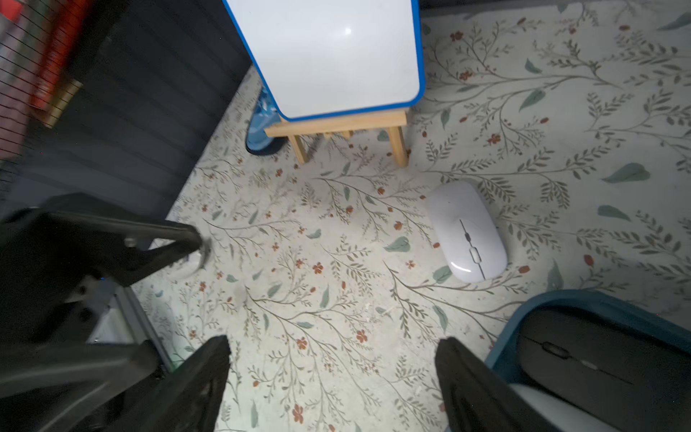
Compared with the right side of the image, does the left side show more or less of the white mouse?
less
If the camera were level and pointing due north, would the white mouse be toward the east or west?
east
